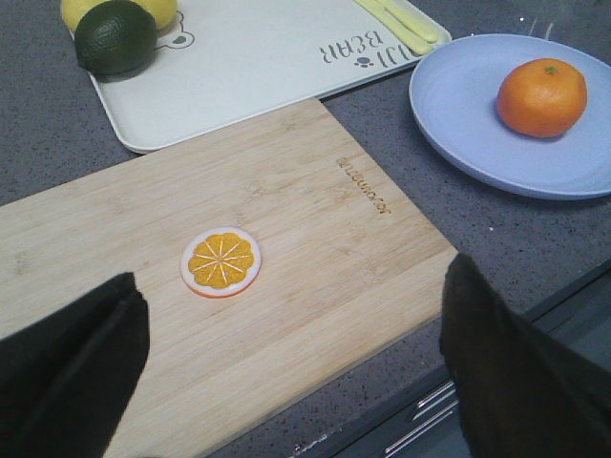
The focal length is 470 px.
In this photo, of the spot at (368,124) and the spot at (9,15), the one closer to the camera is the spot at (368,124).
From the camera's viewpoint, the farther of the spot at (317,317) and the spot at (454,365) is the spot at (317,317).
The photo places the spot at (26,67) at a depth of 19.8 inches.
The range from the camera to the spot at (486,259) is 14.2 inches.
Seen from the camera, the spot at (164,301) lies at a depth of 12.6 inches.
